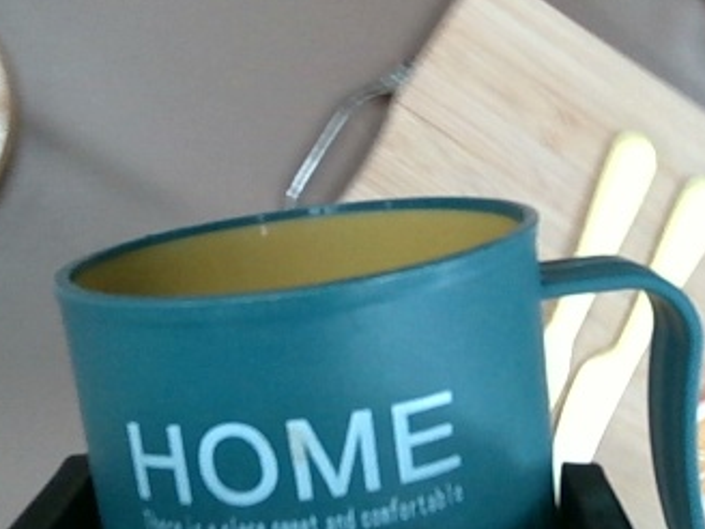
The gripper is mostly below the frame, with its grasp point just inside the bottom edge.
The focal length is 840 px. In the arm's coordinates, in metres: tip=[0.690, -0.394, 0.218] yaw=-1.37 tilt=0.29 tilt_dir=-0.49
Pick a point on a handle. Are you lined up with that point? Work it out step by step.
Handle: pixel (678, 342)
Spot straight below the gripper: (335, 515)
Offset right in the image ≈ 0.069 m
Offset up in the image ≈ 0.033 m
Image right, in the arm's axes = (cos(yaw), sin(yaw)) = (cos(-1.37), sin(-1.37)) = (0.199, -0.980)
Image up, in the arm's axes = (-sin(yaw), cos(yaw)) = (0.980, 0.199)
Move = offset right × image right + offset up × image up = 0.069 × (0.199, -0.980) + 0.033 × (0.980, 0.199) = (0.046, -0.061) m
New position = tip + move = (0.690, -0.394) + (0.046, -0.061) = (0.736, -0.455) m
Length of the move = √(0.046² + (-0.061)²) = 0.076 m
Lined up (within 0.02 m)? 0.076 ≥ 0.02, so no
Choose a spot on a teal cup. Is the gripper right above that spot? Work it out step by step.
Teal cup: pixel (310, 385)
Spot straight below the gripper: (335, 515)
Offset right in the image ≈ -0.010 m
Offset up in the image ≈ 0.031 m
Image right, in the arm's axes = (cos(yaw), sin(yaw)) = (cos(-1.37), sin(-1.37)) = (0.199, -0.980)
Image up, in the arm's axes = (-sin(yaw), cos(yaw)) = (0.980, 0.199)
Move = offset right × image right + offset up × image up = -0.010 × (0.199, -0.980) + 0.031 × (0.980, 0.199) = (0.028, 0.016) m
New position = tip + move = (0.690, -0.394) + (0.028, 0.016) = (0.718, -0.378) m
Length of the move = √(0.028² + 0.016²) = 0.032 m
Lined up (within 0.02 m)? 0.032 ≥ 0.02, so no
